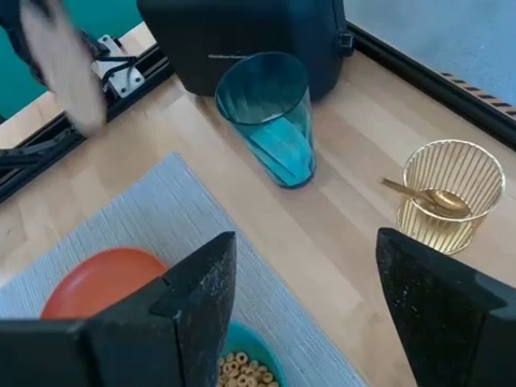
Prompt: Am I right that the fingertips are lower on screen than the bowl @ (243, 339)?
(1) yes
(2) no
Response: 2

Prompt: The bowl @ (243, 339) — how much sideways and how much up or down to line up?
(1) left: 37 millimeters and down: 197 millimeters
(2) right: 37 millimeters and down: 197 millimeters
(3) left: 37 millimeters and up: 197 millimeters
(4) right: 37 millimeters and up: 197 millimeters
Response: 1

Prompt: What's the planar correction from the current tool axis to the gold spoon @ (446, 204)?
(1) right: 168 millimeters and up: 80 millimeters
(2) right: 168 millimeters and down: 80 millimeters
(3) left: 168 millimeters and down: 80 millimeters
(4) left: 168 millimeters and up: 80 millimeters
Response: 2

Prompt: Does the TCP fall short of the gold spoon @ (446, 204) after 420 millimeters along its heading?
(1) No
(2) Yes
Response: 1

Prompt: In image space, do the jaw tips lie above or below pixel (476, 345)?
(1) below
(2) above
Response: 2

